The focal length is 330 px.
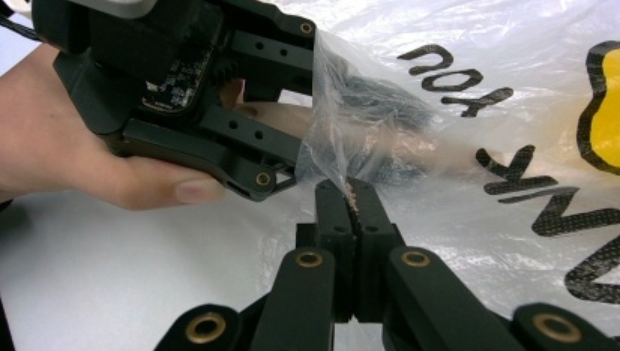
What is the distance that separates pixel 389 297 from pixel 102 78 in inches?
4.88

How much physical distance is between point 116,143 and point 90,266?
13.5 centimetres

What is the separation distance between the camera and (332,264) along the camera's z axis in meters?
0.07

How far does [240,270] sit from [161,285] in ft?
0.17

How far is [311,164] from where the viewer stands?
116mm

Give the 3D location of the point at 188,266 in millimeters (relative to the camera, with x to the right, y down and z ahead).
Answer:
(-73, 55, 196)

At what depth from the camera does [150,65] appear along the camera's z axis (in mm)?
116

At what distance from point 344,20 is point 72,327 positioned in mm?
273

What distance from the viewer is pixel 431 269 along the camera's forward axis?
0.213ft

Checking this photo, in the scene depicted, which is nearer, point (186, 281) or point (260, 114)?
point (260, 114)

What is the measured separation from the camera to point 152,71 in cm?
11.8

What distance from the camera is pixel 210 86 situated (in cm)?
13.8

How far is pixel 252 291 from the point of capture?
0.18 m

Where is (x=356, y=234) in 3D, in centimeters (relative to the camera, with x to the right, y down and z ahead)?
(1.2, 1.5, 8.1)

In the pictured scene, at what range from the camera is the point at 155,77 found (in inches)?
4.73

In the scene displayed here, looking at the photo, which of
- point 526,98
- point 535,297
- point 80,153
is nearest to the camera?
point 535,297

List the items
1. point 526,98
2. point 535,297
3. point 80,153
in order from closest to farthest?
point 535,297, point 80,153, point 526,98

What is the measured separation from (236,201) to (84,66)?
0.356 ft

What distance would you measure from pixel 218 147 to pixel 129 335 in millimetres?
138

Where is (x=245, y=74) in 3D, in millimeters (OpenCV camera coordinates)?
(-31, -48, 155)

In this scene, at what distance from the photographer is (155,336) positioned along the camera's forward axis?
18.3 cm

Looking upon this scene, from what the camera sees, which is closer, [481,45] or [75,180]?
[75,180]
